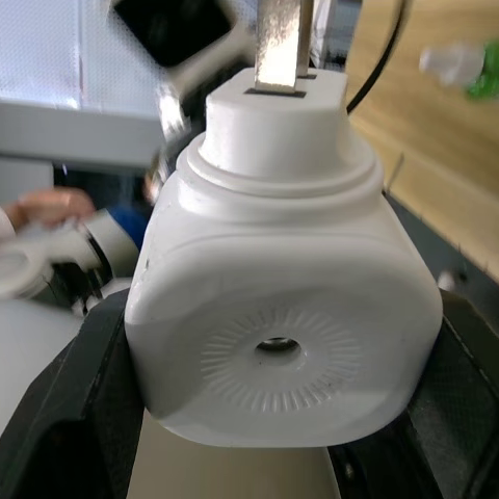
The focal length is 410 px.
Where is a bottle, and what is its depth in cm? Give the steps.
Location: (494, 72)
Endpoints: (475, 99), (480, 47)
Apparent size = √((480 - 475)² + (99 - 47)²) = 52 px
True size ≈ 3.8 cm
Distance = focal length · true size / apparent size = 410 · 3.8 / 52 = 30.0 cm
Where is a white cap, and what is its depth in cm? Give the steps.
Location: (456, 64)
Endpoints: (419, 65), (482, 65)
Apparent size = 482 - 419 = 63 px
True size ≈ 4.6 cm
Distance = focal length · true size / apparent size = 410 · 4.6 / 63 = 29.9 cm
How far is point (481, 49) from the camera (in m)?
0.30
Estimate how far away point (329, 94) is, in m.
0.07
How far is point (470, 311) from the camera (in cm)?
7.4
